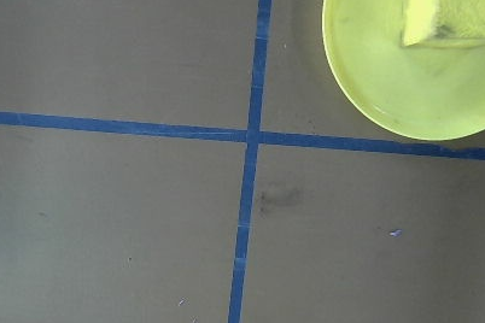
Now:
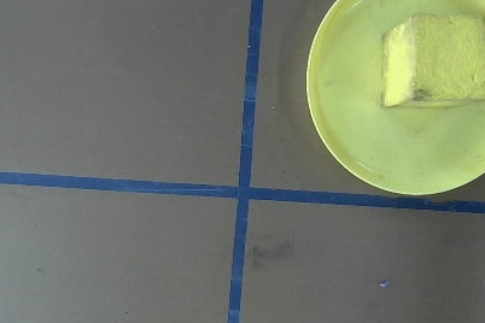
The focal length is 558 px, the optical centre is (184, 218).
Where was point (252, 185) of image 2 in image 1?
[262, 128]
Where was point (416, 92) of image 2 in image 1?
[439, 28]
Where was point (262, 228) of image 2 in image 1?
[271, 174]
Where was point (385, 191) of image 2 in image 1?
[400, 135]
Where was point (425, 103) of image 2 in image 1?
[447, 41]
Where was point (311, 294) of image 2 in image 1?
[320, 242]
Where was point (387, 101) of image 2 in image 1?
[407, 40]
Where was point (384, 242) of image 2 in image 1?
[397, 190]
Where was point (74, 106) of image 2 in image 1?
[76, 43]
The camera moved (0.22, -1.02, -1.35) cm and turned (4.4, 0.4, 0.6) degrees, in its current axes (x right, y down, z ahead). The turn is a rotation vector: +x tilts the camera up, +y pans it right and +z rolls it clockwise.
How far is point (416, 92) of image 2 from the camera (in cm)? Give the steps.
Match in image 1: (439, 28)
Lens distortion: small
With the camera's turn undone = (439, 28) rotated by (-4.4, -0.4, -0.6) degrees = (427, 73)
Shift in y = 73 − 92 = -19 px
Pixels from centre = 73 − 218 = -145 px
Depth = (focal length × move down − pixels from centre × move ahead) ÷ shift = (558 × (-1.02) − (-145) × (-1.35)) ÷ (-19) = (-569.16 − 195.75) ÷ (-19) = -764.91 ÷ (-19) = 40.3 cm
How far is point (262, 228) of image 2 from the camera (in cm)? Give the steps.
Match in image 1: (271, 174)
Lens distortion: small
With the camera's turn undone = (271, 174) rotated by (-4.4, -0.4, -0.6) degrees = (267, 216)
Shift in y = 216 − 228 = -12 px
Pixels from centre = 216 − 218 = -2 px
Depth = (focal length × move down − pixels from centre × move ahead) ÷ shift = (558 × (-1.02) − (-2) × (-1.35)) ÷ (-12) = (-569.16 − 2.7) ÷ (-12) = -571.86 ÷ (-12) = 47.7 cm
